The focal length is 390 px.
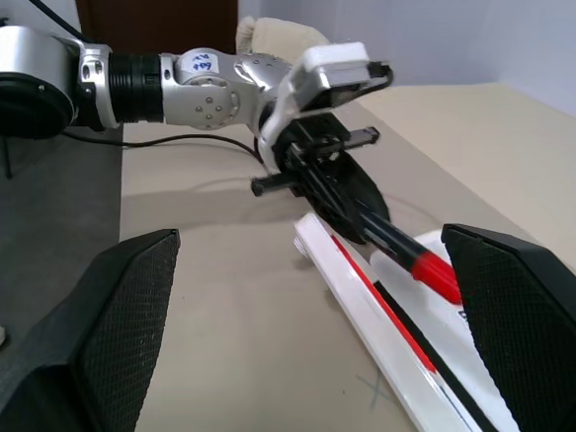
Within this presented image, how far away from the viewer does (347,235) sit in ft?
0.876

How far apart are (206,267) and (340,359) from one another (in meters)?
0.130

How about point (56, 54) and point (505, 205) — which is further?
point (505, 205)

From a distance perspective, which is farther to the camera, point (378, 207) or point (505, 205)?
point (505, 205)

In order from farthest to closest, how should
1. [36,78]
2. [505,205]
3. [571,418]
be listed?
[505,205] > [36,78] > [571,418]

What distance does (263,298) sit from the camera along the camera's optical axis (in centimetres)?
29.5

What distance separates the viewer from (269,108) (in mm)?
303

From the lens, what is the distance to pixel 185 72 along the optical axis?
301mm

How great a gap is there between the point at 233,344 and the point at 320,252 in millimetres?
94

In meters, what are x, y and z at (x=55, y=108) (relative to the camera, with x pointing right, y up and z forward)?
(-0.162, 0.076, 0.264)

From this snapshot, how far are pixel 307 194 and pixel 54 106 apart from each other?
0.188m

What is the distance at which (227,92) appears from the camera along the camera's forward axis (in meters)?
0.306

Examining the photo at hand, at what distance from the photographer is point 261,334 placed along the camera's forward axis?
26.8 centimetres

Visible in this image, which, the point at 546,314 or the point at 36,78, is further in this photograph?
the point at 36,78

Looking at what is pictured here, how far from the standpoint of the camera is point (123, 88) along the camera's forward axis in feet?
0.970

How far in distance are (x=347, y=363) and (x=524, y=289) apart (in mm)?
199

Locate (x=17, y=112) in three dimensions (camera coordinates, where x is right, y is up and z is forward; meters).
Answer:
(-0.186, 0.071, 0.259)

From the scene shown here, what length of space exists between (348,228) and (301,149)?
66mm

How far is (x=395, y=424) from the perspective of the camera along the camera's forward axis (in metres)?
0.222

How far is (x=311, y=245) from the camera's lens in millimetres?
305

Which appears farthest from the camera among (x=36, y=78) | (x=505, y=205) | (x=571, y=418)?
(x=505, y=205)

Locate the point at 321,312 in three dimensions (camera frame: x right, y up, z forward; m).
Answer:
(0.025, -0.071, 0.285)

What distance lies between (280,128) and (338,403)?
188 mm
